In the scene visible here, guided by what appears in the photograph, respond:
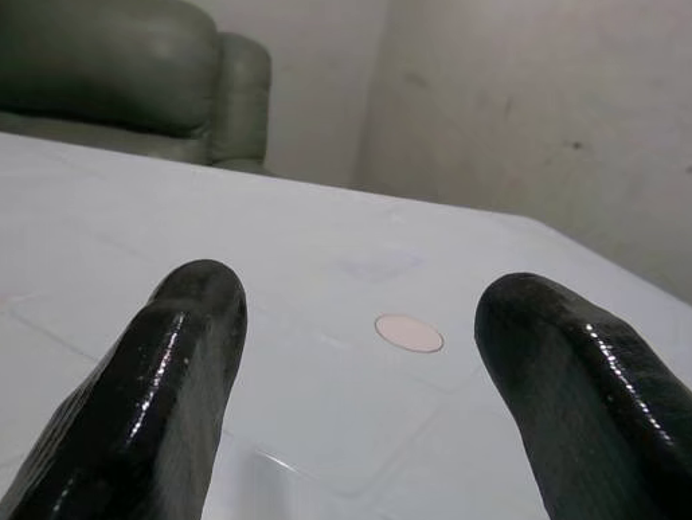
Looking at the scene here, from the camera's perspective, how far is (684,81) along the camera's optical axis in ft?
2.699

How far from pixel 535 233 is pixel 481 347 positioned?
2.438 feet

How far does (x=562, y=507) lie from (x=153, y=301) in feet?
0.214

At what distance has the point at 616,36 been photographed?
89.0 cm

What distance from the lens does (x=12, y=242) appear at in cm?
38.5

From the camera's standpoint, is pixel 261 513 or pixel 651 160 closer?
pixel 261 513

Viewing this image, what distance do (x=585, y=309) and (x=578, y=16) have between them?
40.59 inches

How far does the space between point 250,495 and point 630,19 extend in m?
0.941

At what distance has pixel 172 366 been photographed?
66 mm

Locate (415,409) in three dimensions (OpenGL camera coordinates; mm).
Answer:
(39, -84, -312)

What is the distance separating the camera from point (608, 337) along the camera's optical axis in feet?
0.243

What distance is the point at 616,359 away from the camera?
0.070 meters

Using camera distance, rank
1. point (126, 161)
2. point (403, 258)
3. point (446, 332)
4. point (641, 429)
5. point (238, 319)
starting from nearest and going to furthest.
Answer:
point (641, 429) < point (238, 319) < point (446, 332) < point (403, 258) < point (126, 161)

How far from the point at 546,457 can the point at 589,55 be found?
99.8cm

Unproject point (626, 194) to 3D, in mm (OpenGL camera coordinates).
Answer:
(440, 103, -871)

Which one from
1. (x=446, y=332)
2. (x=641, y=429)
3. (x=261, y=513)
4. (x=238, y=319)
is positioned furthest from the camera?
(x=446, y=332)

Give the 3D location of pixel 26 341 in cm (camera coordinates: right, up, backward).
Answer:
(-17.0, -4.4, -28.4)

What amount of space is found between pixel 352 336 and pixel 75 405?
12.48 inches

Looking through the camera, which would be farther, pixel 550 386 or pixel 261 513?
pixel 261 513

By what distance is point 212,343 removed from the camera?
79mm

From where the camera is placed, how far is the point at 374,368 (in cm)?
34.2

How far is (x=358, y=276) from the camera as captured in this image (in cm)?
47.6

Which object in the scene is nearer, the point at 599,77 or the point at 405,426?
the point at 405,426
